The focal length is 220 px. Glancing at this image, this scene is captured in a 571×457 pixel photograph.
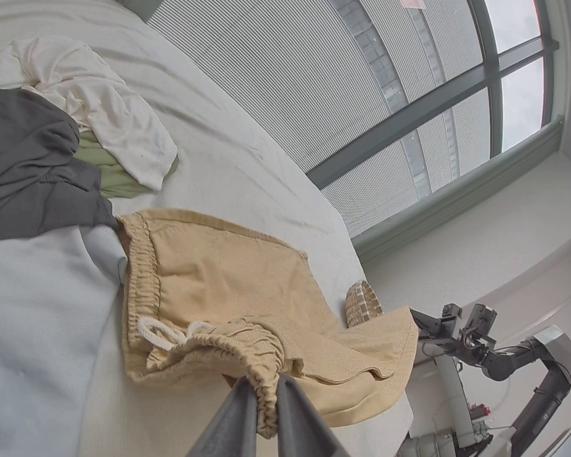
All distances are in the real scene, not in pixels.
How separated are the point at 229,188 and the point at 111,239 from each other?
306 millimetres

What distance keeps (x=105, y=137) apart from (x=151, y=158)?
70 mm

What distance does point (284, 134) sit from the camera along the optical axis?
134.6 cm

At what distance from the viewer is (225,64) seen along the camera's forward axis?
3.197ft

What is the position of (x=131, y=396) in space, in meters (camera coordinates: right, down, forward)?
(-0.127, 0.137, 0.124)

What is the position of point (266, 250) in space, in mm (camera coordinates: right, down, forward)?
(-39, 43, 446)

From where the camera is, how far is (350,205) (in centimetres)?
175.6

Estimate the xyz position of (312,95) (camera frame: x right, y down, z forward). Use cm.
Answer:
(16.6, -77.4, 121.1)

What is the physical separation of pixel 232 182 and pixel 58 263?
1.270 ft

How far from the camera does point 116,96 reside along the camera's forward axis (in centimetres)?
23.1

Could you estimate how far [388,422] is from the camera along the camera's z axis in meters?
0.512

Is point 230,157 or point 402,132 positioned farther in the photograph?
point 402,132

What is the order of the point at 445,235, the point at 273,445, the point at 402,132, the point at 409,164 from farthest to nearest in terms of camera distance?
the point at 445,235 → the point at 409,164 → the point at 402,132 → the point at 273,445

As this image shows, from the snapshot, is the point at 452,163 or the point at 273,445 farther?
the point at 452,163

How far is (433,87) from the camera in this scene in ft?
4.162

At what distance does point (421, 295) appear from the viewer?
175.3 cm

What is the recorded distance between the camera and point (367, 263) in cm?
210.3

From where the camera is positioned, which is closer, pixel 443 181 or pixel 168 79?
pixel 168 79

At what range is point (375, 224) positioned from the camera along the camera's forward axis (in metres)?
1.965

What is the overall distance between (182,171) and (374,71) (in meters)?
1.361

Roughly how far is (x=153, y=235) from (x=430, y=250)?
7.340 ft

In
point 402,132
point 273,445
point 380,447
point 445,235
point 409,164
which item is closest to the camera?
point 273,445

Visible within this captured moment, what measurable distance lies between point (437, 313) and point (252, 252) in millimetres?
1932
